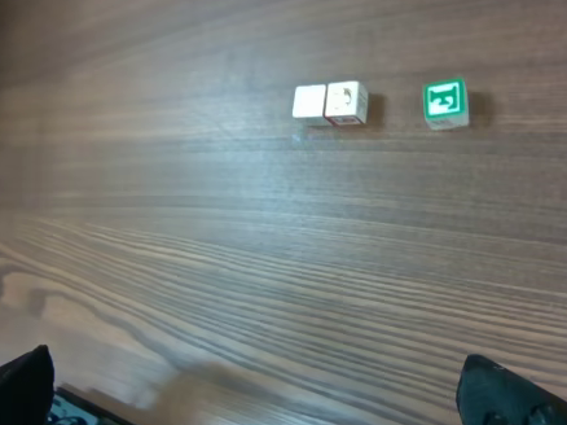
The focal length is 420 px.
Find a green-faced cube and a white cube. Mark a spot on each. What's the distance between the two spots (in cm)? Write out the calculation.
Green-faced cube: at (445, 93), depth ≈ 32.7 cm
White cube: at (347, 96), depth ≈ 36.9 cm
Gap in the image plane ≈ 6.9 cm
Depth gap = 36.9 - 32.7 = 4.2 cm
Distance = sqrt(gap in the image plane^2 + depth gap^2) = sqrt(6.9^2 + 4.2^2) = 8.1 cm
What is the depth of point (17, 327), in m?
0.668
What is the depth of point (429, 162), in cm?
35.6
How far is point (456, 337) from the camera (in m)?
0.332
